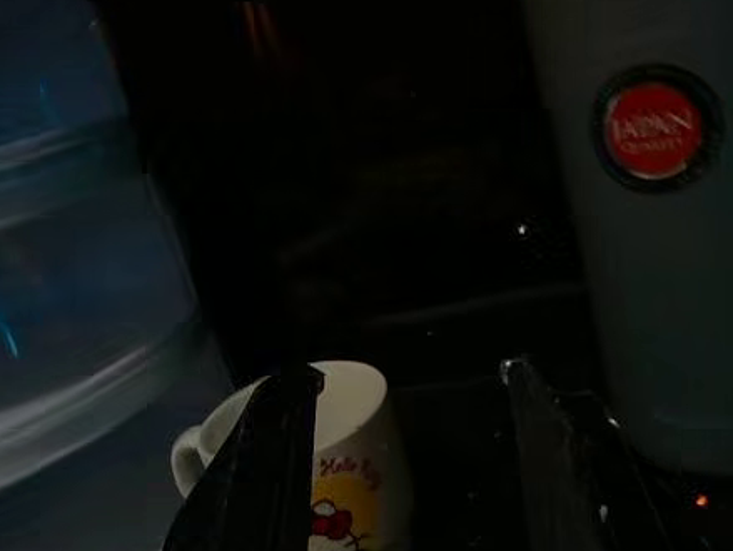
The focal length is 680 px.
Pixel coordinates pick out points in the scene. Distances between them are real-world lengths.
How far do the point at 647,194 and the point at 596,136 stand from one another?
0.105 ft

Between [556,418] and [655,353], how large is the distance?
0.892 feet

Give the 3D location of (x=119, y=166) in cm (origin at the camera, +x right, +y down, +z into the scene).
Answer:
(-14.4, -6.4, 39.9)

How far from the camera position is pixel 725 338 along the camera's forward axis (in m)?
0.306

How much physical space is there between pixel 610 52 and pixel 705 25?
0.112ft

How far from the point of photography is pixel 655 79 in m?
0.262

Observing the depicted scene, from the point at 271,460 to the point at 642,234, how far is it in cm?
25.8

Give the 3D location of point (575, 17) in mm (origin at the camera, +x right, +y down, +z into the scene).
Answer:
(83, -102, 273)

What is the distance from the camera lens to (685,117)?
0.263m

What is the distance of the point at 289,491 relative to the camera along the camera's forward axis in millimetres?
78

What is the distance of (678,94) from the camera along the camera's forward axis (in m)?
0.260

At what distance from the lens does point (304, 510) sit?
8.6cm

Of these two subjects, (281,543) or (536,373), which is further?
(536,373)

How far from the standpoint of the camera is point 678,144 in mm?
268

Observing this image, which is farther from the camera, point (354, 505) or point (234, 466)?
point (354, 505)

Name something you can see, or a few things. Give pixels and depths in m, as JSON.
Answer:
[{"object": "white mug", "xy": [344, 470], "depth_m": 0.285}]

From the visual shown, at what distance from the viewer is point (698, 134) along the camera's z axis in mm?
264

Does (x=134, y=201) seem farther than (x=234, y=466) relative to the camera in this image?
Yes
